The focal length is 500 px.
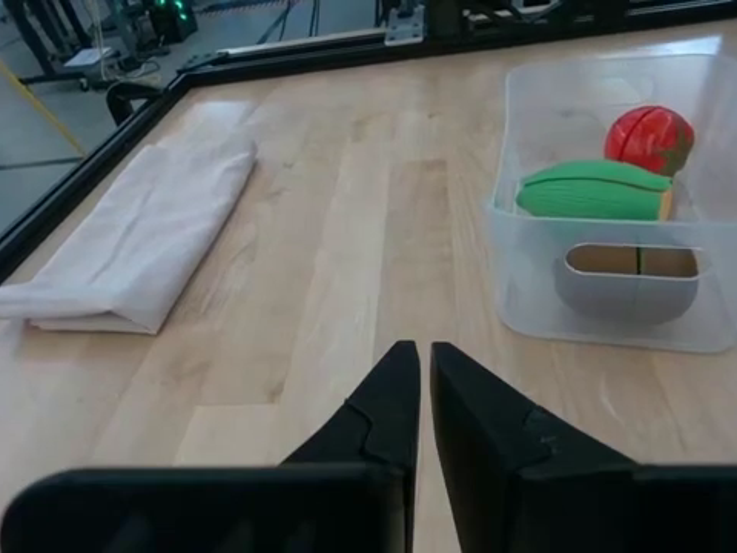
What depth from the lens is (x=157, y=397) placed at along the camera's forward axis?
0.908 feet

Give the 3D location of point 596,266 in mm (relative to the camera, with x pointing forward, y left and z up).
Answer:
(241, -112, 5)

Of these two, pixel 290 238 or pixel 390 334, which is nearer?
pixel 390 334

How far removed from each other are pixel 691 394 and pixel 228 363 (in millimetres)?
238

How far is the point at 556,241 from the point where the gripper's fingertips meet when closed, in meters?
0.15

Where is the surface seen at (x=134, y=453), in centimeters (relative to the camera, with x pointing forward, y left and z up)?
(25.0, 11.7, -8.9)

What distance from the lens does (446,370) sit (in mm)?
89

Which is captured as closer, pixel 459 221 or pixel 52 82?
pixel 459 221

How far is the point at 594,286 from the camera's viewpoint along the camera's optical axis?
237 mm

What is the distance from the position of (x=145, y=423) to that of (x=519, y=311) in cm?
20.8

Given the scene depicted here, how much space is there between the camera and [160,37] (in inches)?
164.10

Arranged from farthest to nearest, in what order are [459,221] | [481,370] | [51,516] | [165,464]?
[459,221] > [165,464] > [481,370] > [51,516]

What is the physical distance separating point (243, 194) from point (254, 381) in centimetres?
21.4

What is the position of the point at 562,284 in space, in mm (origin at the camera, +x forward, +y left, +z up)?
(248, -98, -4)

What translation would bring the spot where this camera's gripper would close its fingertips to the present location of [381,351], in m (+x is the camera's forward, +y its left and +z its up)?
(0.166, 0.006, -0.021)

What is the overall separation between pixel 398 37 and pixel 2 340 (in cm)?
55.8

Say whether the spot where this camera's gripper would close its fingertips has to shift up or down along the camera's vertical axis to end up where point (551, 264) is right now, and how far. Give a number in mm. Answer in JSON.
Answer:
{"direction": "up", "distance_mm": 26}

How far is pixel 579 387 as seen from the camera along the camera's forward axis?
23.6cm

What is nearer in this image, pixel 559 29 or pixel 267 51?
pixel 559 29

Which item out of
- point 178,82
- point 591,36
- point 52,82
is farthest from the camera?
point 52,82

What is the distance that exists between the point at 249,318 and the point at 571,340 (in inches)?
7.48

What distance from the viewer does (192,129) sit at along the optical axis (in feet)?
1.87

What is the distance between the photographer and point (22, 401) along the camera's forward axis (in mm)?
290

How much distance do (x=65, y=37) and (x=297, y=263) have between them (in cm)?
423.9

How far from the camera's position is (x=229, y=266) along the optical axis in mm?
359

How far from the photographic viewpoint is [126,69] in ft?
11.84

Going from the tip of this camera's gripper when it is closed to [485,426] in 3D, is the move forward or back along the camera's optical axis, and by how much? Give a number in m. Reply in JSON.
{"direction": "back", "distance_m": 0.041}
